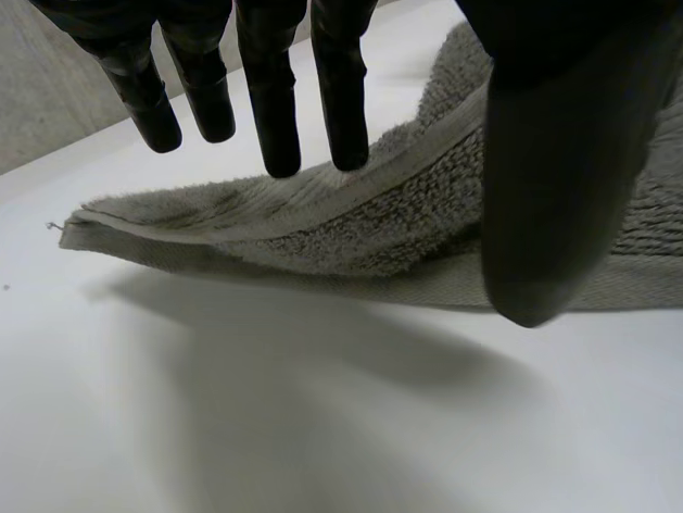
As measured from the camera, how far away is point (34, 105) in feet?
1.728

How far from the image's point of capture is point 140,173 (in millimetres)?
430

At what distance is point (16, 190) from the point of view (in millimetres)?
458

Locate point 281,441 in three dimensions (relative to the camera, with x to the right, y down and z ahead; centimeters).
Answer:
(-2.3, 7.2, 16.4)

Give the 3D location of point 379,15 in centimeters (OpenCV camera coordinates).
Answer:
(7.1, -45.0, 79.6)

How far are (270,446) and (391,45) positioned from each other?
63.1 cm

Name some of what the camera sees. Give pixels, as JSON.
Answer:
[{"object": "towel", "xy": [319, 224]}]

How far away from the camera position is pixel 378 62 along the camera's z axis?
0.589m

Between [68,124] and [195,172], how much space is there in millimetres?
272

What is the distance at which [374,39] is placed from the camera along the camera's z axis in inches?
26.70

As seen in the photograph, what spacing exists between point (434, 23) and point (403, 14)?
98 mm

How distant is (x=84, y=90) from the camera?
0.558 meters

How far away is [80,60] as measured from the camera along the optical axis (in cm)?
54.6

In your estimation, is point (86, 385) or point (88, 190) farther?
point (88, 190)

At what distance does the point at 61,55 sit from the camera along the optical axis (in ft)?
1.744

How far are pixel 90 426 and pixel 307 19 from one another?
76.1cm
